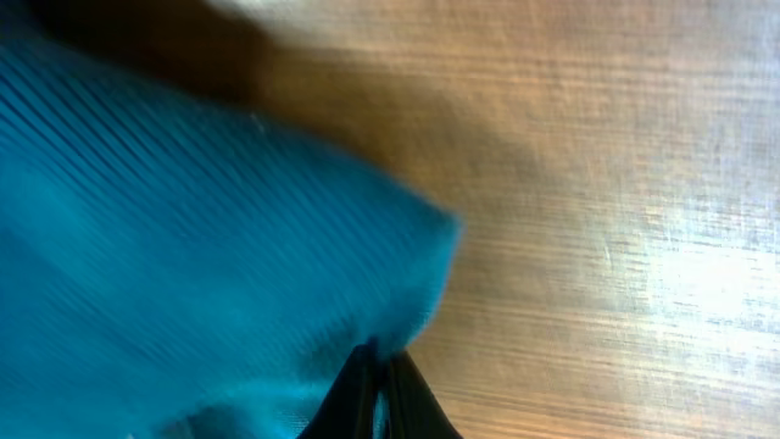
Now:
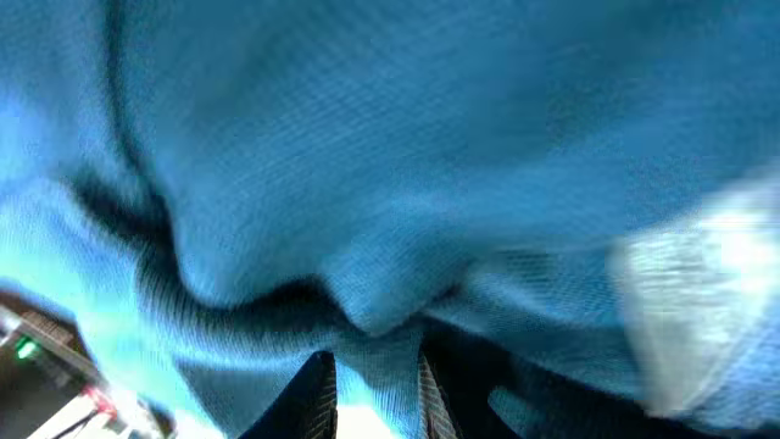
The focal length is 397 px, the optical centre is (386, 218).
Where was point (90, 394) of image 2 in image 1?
out of view
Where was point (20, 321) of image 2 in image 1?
out of view
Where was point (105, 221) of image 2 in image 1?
out of view
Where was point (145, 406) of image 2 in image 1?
out of view
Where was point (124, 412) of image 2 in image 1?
out of view
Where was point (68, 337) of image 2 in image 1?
out of view
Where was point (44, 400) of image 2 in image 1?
out of view
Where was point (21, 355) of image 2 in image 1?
out of view
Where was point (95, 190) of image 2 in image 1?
out of view
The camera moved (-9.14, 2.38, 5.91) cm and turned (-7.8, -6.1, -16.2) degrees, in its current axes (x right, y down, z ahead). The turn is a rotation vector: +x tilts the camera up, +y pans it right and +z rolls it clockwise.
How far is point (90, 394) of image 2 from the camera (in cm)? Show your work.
Same point in image 1: out of view, so can't triangulate
Estimated depth ≈ 27.9 cm
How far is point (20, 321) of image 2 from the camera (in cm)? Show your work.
Same point in image 1: out of view, so can't triangulate
Estimated depth ≈ 27.7 cm
